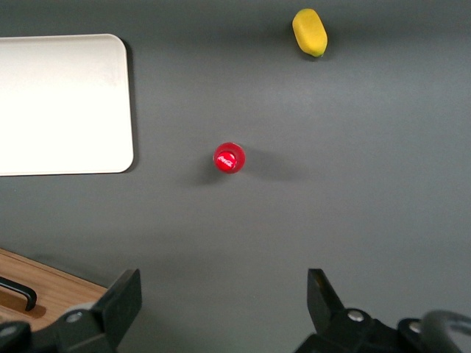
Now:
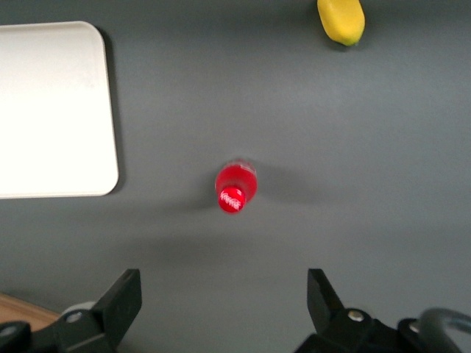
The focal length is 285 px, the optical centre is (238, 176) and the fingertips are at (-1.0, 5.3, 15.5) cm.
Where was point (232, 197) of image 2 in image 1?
[226, 159]
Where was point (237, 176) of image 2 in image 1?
[230, 149]
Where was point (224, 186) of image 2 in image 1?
[221, 152]
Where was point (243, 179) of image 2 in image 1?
[235, 149]
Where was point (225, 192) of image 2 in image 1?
[221, 155]
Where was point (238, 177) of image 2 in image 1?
[231, 150]
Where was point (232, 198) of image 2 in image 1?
[226, 160]
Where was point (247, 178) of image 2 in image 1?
[237, 151]
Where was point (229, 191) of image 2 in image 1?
[224, 155]
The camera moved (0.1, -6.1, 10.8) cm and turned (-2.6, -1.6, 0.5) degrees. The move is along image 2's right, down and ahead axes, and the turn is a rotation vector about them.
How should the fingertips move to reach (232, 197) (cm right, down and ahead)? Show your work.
Same point in image 1: (226, 159)
Lens distortion: small
With the camera's turn undone = (226, 159) rotated by (2.6, 1.6, -0.5) degrees = (234, 146)
Disparity in y = 146 - 197 = -51 px
Pixels from centre = 146 - 176 = -30 px
Depth = (focal length * move down - pixels from centre * move ahead) / disparity = (285 * (-6.1) - (-30) * 10.8) / (-51) = (-1738.5 - (-324)) / (-51) = -1414.5 / (-51) = 27.7 cm
Right of the camera = (x - centre x) * depth / focal length = (232 - 238) * 27.7 / 285 = -0.6 cm
Down from the camera = (y - centre y) * depth / focal length = (197 - 176) * 27.7 / 285 = 2.0 cm
Offset = (right, down, depth) - fingertips = (-0.6, 2.0, 27.7) - (-1.0, 5.3, 15.5) = (0.4, -3.3, 12.2) cm
Between the fingers? no
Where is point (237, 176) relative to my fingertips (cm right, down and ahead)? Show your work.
Same point in image 1: (230, 149)
Lens distortion: small
With the camera's turn undone = (230, 149) rotated by (2.6, 1.6, -0.5) degrees = (238, 136)
Disparity in y = 136 - 176 = -40 px
Pixels from centre = 136 - 176 = -40 px
Depth = (focal length * move down - pixels from centre * move ahead) / disparity = (285 * (-6.1) - (-40) * 10.8) / (-40) = (-1738.5 - (-432)) / (-40) = -1306.5 / (-40) = 32.7 cm
Right of the camera = (x - centre x) * depth / focal length = (237 - 238) * 32.7 / 285 = -0.1 cm
Down from the camera = (y - centre y) * depth / focal length = (176 - 176) * 32.7 / 285 = 0.0 cm
Offset = (right, down, depth) - fingertips = (-0.1, 0.0, 32.7) - (-1.0, 5.3, 15.5) = (0.9, -5.3, 17.2) cm
Between the fingers? no
